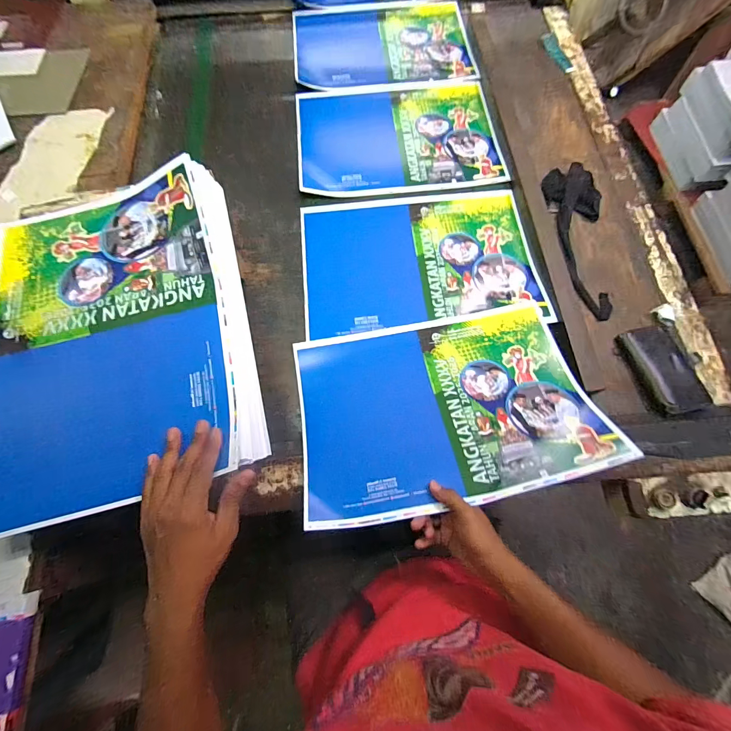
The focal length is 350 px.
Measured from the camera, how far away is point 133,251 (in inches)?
19.88

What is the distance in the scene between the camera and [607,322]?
64.8cm

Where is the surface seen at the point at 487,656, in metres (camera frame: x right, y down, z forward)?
(0.122, 0.292, 0.352)

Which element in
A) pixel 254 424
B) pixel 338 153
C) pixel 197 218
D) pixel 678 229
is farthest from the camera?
pixel 678 229

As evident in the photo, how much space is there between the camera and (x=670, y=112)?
64.43 inches

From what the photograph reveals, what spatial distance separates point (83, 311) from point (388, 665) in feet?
1.872

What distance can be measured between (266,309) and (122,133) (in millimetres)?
466

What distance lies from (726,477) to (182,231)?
0.892 meters

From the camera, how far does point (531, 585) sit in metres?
0.414

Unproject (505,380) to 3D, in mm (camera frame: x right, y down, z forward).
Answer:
(232, 25, 581)

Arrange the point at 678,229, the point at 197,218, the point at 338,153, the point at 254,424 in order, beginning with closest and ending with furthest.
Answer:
the point at 254,424 < the point at 197,218 < the point at 338,153 < the point at 678,229

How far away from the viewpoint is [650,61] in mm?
1796

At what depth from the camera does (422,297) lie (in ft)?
2.173

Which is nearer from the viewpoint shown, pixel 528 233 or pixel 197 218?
pixel 197 218

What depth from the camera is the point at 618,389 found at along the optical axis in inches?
23.74

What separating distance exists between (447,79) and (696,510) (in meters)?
1.028

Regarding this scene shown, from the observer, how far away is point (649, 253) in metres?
0.707

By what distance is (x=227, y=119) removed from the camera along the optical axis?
2.760 feet

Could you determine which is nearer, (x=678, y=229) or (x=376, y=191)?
(x=376, y=191)

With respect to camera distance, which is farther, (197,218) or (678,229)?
(678,229)

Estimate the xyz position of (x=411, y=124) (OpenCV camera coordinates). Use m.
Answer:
(0.107, -0.560, 0.816)

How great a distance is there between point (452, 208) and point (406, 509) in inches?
23.39

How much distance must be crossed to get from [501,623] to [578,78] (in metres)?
1.192
